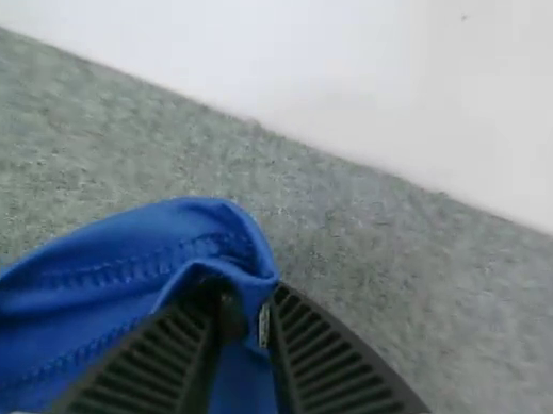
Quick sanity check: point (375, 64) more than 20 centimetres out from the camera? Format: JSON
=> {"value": true}
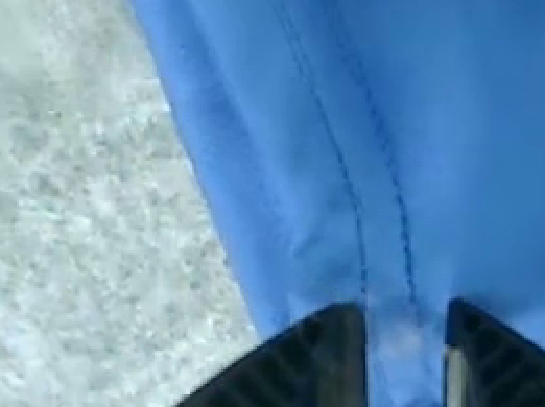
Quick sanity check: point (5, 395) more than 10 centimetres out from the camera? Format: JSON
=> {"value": true}
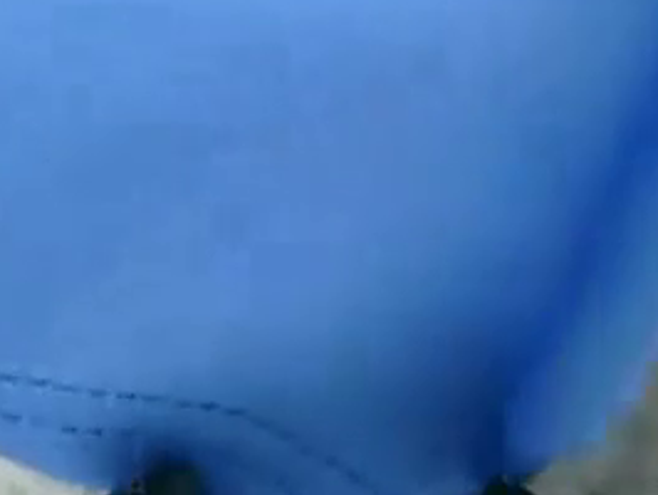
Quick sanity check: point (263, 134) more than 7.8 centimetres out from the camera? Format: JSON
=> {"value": true}
